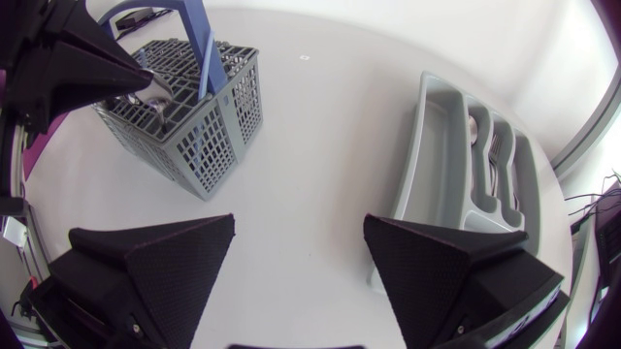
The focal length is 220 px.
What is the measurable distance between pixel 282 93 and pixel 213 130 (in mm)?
184

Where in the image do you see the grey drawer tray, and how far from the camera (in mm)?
(426, 174), 278 mm

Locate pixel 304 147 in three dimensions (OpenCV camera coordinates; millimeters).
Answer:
(3, -21, 296)

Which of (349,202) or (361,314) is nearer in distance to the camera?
(361,314)

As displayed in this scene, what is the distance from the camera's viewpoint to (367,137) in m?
0.31

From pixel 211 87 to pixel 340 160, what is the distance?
7.24 inches

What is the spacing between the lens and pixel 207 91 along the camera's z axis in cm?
17.3

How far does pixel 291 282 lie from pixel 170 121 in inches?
7.52

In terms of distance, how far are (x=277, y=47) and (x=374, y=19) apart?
32.2 cm

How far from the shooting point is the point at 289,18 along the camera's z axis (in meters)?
0.56

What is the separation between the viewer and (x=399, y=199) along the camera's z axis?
8.39 inches

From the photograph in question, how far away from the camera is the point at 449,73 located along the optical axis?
456 millimetres

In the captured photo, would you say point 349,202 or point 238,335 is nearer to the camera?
point 238,335

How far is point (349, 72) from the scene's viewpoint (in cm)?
40.3

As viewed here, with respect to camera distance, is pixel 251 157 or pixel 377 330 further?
pixel 251 157

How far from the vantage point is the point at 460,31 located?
41.5 cm

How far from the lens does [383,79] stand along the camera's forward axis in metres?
0.40

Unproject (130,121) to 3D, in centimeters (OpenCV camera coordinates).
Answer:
(-16.0, -3.9, 15.9)
